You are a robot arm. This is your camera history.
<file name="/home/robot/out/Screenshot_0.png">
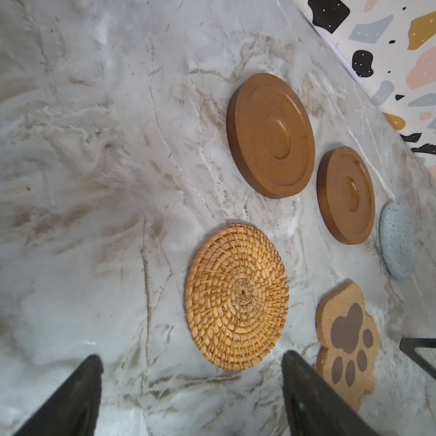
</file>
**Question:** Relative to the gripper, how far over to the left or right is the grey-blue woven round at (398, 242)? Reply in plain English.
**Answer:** Roughly 297 millimeters to the right.

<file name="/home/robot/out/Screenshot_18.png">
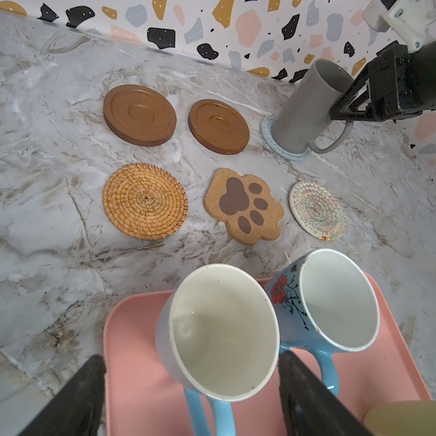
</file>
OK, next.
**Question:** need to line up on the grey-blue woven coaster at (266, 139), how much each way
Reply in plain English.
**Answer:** Approximately 138 millimeters to the right and 20 millimeters up.

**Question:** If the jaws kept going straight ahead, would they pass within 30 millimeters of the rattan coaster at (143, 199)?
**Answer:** No.

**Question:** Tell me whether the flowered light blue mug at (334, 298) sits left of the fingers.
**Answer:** No.

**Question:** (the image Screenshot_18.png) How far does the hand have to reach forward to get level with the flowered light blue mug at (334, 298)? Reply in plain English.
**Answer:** Approx. 125 millimeters.

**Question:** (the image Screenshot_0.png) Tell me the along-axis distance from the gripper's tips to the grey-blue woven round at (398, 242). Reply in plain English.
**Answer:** Looks like 241 millimeters.

